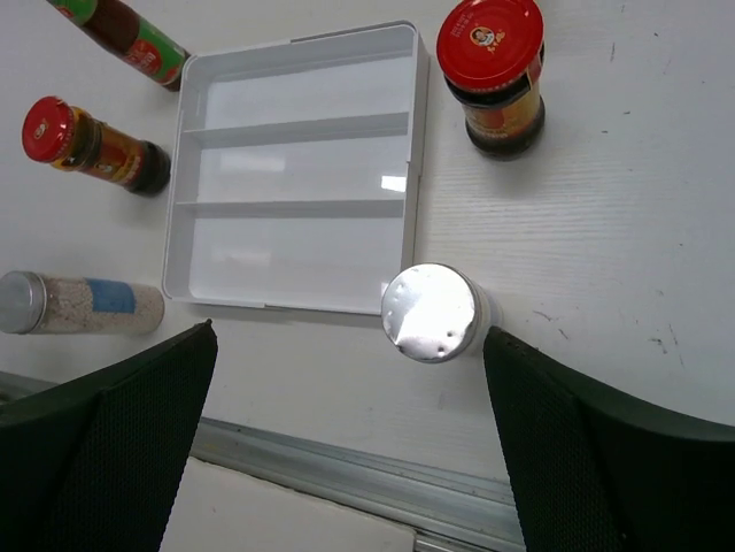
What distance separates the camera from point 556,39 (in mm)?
394

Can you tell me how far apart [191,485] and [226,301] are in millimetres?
206

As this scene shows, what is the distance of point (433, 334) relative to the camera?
0.845ft

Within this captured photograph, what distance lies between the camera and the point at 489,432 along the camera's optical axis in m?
0.384

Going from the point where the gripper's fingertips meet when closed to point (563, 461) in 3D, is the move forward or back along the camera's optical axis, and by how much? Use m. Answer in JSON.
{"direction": "back", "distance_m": 0.060}

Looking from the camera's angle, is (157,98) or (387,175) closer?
(387,175)

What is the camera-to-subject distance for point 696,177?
0.345 m

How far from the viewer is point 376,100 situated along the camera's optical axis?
1.469ft

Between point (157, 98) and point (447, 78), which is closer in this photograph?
point (447, 78)

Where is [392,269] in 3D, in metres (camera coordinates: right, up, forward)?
(0.023, 0.012, 0.427)

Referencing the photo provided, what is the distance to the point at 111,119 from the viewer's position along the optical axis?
1.958 ft

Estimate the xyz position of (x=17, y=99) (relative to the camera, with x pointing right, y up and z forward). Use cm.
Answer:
(-53.5, 28.0, 68.0)

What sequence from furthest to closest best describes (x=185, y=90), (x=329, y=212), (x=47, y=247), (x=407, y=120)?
1. (x=47, y=247)
2. (x=185, y=90)
3. (x=329, y=212)
4. (x=407, y=120)

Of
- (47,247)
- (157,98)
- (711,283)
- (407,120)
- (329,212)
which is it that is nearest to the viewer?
(711,283)

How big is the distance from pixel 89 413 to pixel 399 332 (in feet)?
0.642

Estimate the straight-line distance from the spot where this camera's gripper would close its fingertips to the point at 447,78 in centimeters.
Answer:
21.7

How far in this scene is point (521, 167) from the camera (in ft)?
1.296

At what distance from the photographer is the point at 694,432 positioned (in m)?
0.063

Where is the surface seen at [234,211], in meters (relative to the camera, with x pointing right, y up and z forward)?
(-0.148, 0.080, 0.499)

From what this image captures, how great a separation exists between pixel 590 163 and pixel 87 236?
601 mm

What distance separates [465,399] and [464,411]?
10 mm

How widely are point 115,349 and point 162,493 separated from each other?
0.516 meters

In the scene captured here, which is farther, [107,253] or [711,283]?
[107,253]

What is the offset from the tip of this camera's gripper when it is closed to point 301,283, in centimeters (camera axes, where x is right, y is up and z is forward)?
(-6.2, 1.6, 31.2)

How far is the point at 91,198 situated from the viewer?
0.597 metres

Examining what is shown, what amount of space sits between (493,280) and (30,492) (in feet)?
1.201

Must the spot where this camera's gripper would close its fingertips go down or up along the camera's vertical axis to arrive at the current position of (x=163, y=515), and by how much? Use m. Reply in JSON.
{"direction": "down", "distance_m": 0.042}
